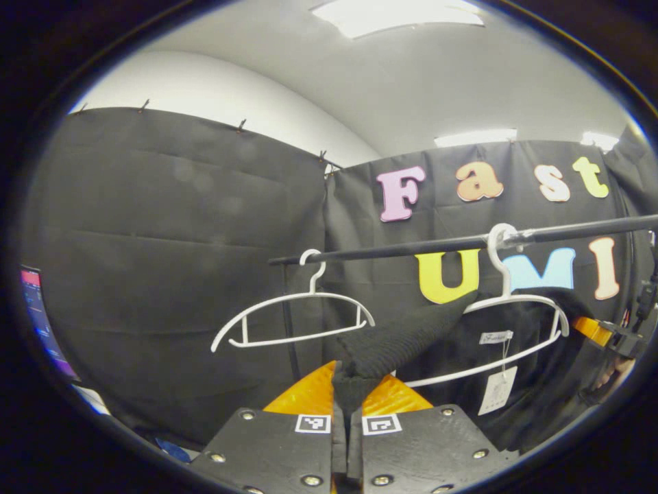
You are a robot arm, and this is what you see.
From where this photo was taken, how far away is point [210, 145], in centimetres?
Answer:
It's roughly 86.4 centimetres from the lens.
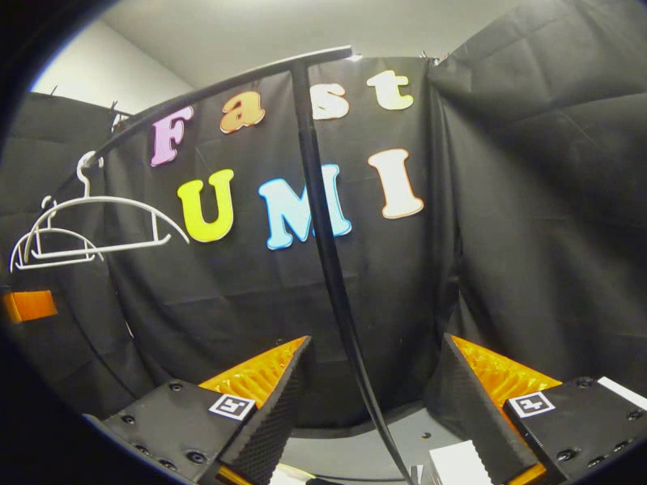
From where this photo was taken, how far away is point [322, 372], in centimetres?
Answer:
It's roughly 108.9 centimetres from the lens.
